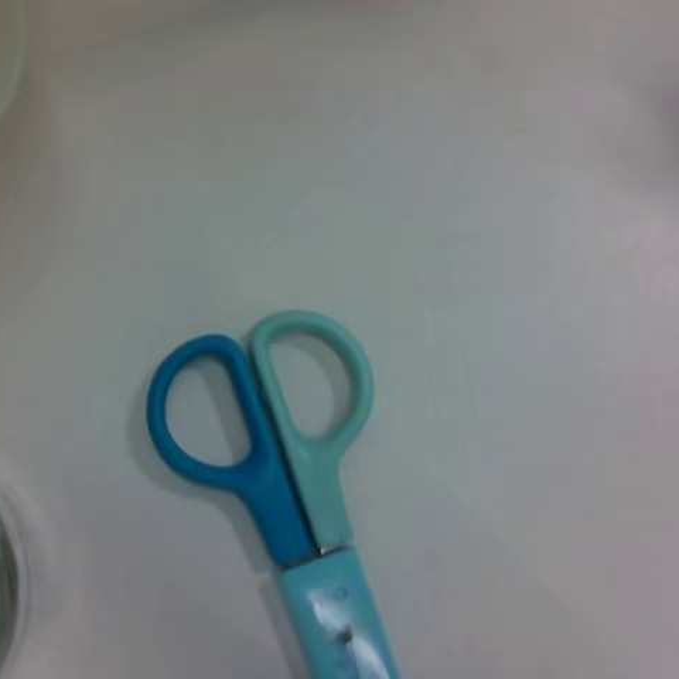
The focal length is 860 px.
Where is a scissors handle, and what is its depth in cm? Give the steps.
Position in the image: (311, 456)
Edge pixels: (280, 439), (371, 407)
Apparent size = √((371 − 280)² + (439 − 407)²) = 96 px
Physical size ≈ 2.3 cm
Depth = focal length × physical size ÷ apparent size = 860 × 2.3 ÷ 96 = 20.6 cm
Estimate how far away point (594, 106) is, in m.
0.224
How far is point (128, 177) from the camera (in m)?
0.214
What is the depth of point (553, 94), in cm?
22.4
